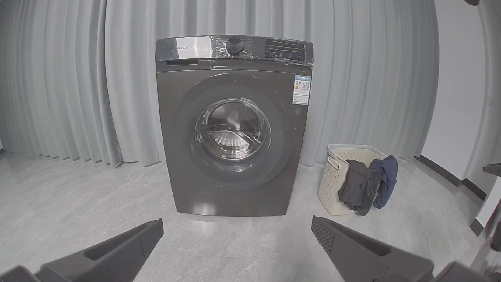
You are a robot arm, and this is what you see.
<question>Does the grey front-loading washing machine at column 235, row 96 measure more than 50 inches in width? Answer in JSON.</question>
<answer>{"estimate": false}</answer>
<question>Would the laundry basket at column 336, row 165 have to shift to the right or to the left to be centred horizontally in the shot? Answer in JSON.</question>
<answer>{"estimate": "left"}</answer>
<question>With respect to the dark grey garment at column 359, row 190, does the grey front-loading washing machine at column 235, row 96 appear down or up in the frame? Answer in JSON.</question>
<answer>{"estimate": "up"}</answer>
